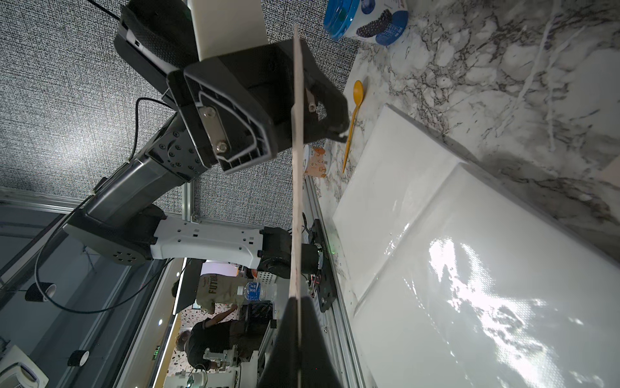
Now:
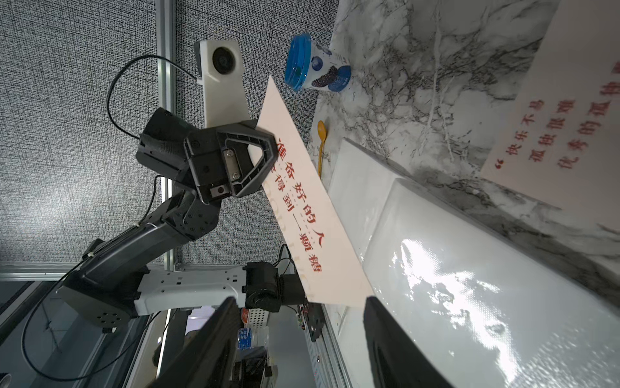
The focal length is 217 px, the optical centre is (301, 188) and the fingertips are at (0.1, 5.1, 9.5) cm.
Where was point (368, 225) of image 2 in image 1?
[406, 213]
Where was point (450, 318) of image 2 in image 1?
[510, 345]
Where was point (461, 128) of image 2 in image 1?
[580, 105]
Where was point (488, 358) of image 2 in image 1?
out of view
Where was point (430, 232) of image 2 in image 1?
[497, 239]
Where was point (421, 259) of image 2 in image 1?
[479, 268]
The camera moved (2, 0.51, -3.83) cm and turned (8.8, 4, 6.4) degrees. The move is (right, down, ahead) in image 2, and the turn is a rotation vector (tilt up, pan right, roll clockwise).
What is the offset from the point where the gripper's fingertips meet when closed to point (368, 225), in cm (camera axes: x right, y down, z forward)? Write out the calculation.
Match in image 1: (406, 213)
Lens distortion: small
Without the rotation = (406, 213) rotated by (-8.8, -4, -6.4) degrees = (394, 235)
Disparity in x = 394 - 368 = 26 px
Pixels from centre = 394 - 301 = 93 px
Depth = (focal length * move right - pixels from centre * move ahead) / disparity = (217 * 2 - 93 * (-3.83)) / 26 = (434 - (-356.19)) / 26 = 790.19 / 26 = 30.4 cm
Right of the camera: about 9.3 cm
Down from the camera: about 4.9 cm
From the fingertips = (right, down, depth) - fingertips = (9.3, 4.9, 30.4) - (0.1, 5.1, 9.5) = (9.2, -0.2, 20.9) cm
Would closing now pinch that exact spot? no
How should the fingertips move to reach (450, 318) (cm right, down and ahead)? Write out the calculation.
Match in image 1: (510, 345)
Lens distortion: small
Without the rotation = (510, 345) rotated by (-8.8, -4, -6.4) degrees = (524, 362)
Disparity in x = 524 - 450 = 74 px
Pixels from centre = 524 - 301 = 223 px
Depth = (focal length * move right - pixels from centre * move ahead) / disparity = (217 * 2 - 223 * (-3.83)) / 74 = (434 - (-854.09)) / 74 = 1288.09 / 74 = 17.4 cm
Right of the camera: about 12.0 cm
Down from the camera: about 9.8 cm
From the fingertips = (right, down, depth) - fingertips = (12.0, 9.8, 17.4) - (0.1, 5.1, 9.5) = (11.9, 4.7, 7.9) cm
Would closing now pinch that exact spot? no
